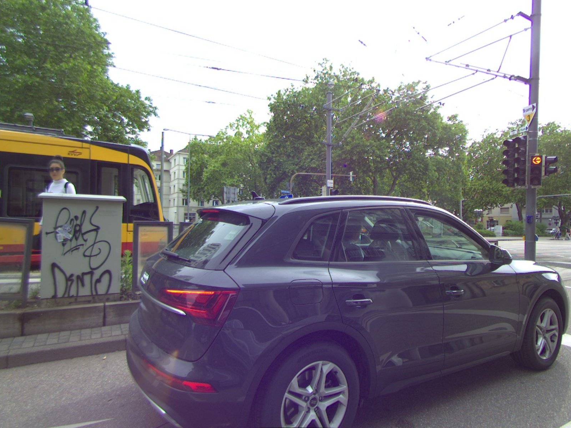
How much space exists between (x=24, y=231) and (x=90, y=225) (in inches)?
24.6

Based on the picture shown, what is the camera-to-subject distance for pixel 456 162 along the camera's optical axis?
42.9 m

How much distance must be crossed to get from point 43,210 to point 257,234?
3.13 m

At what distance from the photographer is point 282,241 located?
2.21 meters

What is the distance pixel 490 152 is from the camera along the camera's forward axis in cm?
6909

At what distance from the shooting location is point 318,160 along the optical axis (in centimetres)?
4225

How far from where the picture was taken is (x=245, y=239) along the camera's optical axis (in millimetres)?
2136

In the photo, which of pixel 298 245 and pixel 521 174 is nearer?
pixel 298 245

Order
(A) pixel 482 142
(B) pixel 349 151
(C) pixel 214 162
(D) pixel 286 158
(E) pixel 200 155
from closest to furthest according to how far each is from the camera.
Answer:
1. (B) pixel 349 151
2. (D) pixel 286 158
3. (C) pixel 214 162
4. (E) pixel 200 155
5. (A) pixel 482 142

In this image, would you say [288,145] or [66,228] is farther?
[288,145]

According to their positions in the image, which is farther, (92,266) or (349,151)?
(349,151)

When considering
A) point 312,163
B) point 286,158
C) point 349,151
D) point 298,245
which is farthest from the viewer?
point 286,158

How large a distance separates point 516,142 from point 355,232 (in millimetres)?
8517

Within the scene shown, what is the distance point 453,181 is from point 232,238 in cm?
4531

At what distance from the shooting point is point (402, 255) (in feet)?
9.23

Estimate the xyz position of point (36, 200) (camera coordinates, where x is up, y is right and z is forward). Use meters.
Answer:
(0.14, -2.68, 3.89)

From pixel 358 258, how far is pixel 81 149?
340 inches

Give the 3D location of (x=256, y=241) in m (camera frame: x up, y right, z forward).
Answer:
(-0.16, -0.18, 2.17)

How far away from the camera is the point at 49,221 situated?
13.4ft

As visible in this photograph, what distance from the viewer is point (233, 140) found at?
54340 millimetres

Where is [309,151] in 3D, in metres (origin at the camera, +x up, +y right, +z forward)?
(9.04, 3.65, 52.38)

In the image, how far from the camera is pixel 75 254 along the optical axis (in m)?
4.14

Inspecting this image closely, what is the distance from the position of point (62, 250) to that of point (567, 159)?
72.6 meters
